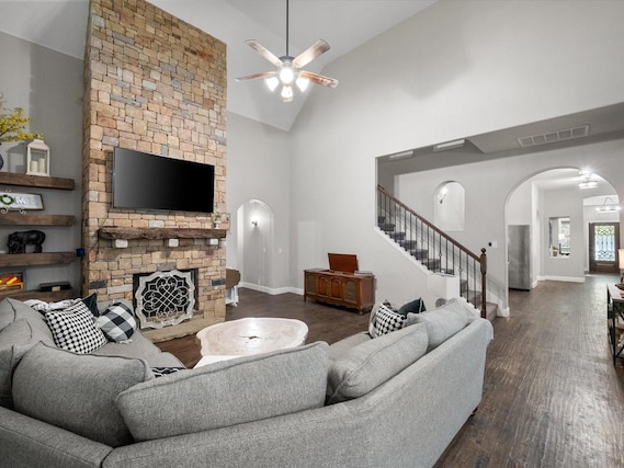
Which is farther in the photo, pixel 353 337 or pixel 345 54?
pixel 345 54

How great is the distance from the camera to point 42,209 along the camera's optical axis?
4.33 m

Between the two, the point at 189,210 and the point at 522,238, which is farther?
the point at 522,238

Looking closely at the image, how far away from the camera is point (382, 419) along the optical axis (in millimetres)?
1276

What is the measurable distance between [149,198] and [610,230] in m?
15.7

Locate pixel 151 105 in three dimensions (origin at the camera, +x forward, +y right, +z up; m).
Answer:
(4.45, -2.33, 1.87)

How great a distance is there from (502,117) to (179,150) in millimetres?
4900

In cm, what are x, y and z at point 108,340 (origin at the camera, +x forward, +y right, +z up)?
(278, -186, -97)

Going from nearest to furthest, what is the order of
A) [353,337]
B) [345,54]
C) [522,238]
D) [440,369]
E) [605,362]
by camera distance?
[440,369] → [353,337] → [605,362] → [345,54] → [522,238]

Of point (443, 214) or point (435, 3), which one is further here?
point (443, 214)

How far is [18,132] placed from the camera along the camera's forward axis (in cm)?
415

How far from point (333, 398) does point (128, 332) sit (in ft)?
7.95

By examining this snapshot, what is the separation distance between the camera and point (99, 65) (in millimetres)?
3973

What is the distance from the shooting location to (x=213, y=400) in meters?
1.06

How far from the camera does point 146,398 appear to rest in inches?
39.0

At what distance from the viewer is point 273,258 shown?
7764 mm

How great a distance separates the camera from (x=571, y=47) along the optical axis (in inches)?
159

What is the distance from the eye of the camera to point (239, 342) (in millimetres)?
2823

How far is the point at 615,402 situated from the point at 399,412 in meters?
2.65

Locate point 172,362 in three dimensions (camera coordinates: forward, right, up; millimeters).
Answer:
(2453, -1118, -1030)

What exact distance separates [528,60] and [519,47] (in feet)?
0.83

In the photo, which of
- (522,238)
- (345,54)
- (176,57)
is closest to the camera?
(176,57)

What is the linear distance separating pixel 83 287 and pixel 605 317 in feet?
27.3
